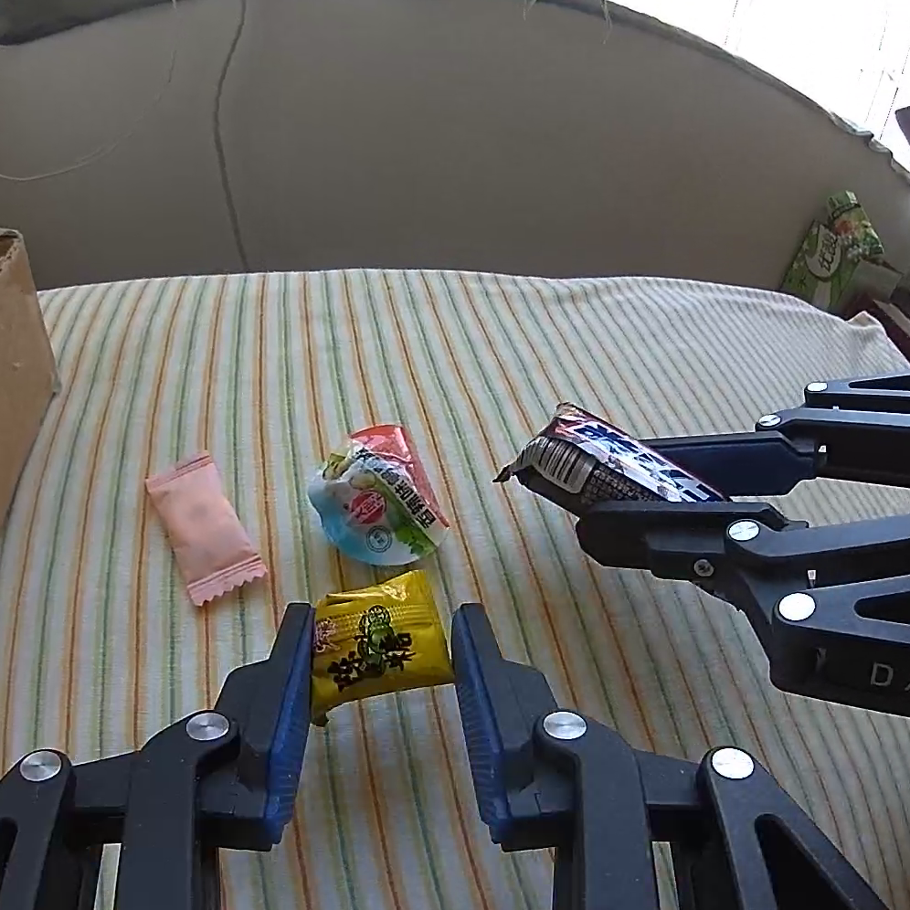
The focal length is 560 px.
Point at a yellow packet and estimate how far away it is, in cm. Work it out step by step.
Pixel: (378, 637)
Opposite edges: (351, 591), (384, 693)
Span in pixels = √((384 - 351)² + (693 - 591)²) = 107 px
Actual span ≈ 2.2 cm
Distance = focal length · actual span / span in pixels = 560 · 2.2 / 107 = 11.5 cm
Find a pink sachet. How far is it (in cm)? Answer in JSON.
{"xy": [216, 555], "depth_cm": 14.7}
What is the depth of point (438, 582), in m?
0.15
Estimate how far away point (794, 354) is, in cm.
27.2
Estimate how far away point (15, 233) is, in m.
0.14
